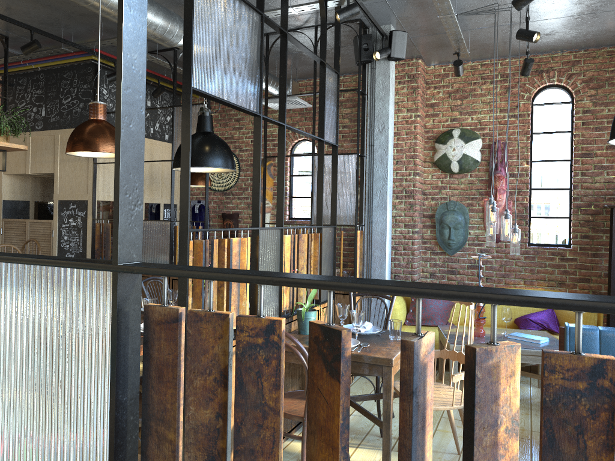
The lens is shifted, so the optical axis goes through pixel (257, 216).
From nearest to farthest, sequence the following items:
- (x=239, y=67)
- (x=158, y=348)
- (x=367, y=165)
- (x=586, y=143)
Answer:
1. (x=158, y=348)
2. (x=239, y=67)
3. (x=367, y=165)
4. (x=586, y=143)

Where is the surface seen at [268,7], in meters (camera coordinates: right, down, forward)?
(0.10, -1.83, 4.63)

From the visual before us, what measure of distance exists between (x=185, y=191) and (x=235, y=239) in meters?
0.55

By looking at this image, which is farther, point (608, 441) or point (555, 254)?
point (555, 254)

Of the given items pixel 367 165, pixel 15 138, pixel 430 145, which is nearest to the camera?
pixel 367 165

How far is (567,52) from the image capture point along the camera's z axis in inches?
222

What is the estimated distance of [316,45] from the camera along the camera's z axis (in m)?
5.06

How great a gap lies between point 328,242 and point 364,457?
5.24 feet

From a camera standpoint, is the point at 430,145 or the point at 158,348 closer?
the point at 158,348

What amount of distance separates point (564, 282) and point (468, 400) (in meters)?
5.99

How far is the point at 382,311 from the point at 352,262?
1721 millimetres

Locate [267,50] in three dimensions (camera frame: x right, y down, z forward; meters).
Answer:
(0.10, -1.66, 5.30)

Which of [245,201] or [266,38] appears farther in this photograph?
[245,201]

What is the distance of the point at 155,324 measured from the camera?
711 mm

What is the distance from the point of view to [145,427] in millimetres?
717

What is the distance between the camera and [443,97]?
6204 millimetres

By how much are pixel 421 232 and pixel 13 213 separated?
535 centimetres

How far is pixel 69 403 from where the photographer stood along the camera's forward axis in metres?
0.77

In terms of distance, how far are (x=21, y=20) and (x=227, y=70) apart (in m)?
3.28

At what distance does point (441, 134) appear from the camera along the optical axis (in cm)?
613

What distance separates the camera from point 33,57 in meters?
5.79

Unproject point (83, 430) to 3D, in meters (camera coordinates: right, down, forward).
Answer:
(-0.25, 0.31, 0.76)

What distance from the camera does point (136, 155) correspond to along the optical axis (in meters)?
0.75
